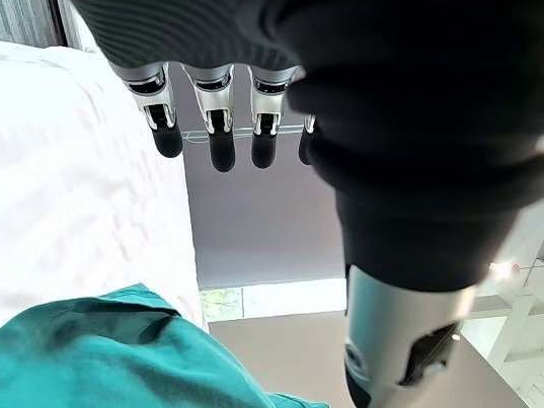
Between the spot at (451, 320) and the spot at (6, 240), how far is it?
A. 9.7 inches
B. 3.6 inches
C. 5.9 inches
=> A.
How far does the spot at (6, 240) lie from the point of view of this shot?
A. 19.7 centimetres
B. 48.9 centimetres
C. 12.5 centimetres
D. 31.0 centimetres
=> A.
